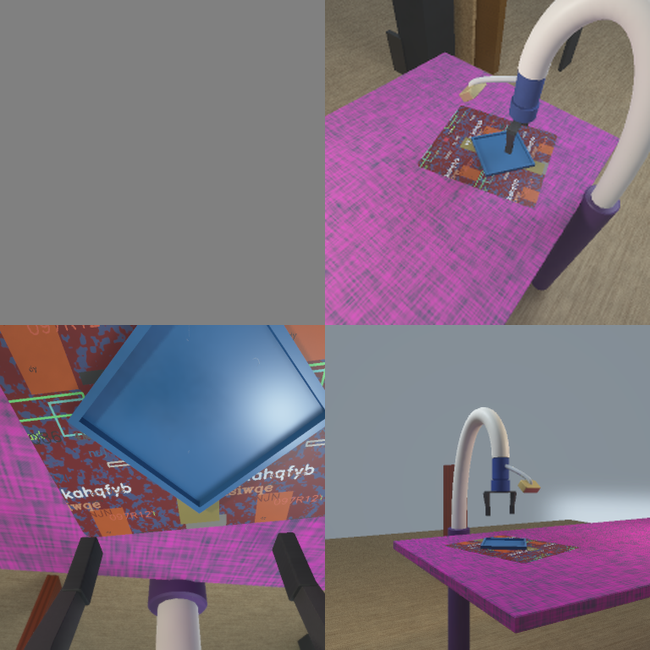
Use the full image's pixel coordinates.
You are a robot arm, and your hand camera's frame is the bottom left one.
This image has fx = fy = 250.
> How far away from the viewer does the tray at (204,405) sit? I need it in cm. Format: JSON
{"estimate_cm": 18.7}
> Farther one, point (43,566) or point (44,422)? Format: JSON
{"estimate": "point (43,566)"}
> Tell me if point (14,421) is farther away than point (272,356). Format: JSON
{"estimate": true}
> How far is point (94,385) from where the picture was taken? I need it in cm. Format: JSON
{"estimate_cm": 17.3}
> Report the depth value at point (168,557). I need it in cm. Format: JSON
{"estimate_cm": 32.4}
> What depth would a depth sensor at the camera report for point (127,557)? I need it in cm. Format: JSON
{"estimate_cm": 32.6}
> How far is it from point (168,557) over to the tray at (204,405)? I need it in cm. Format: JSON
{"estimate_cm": 20.8}
